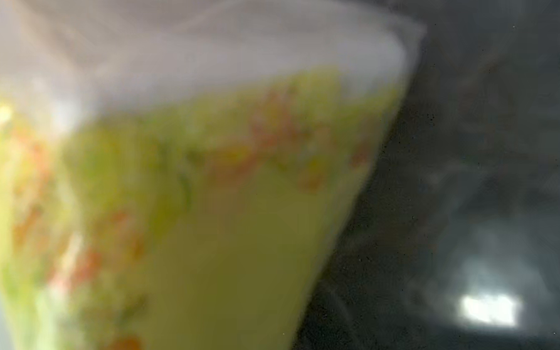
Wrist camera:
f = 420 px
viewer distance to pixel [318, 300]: 8.3 cm
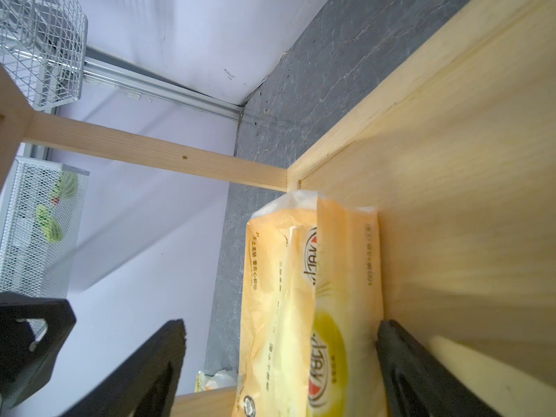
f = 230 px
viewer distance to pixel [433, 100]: 10.3 cm
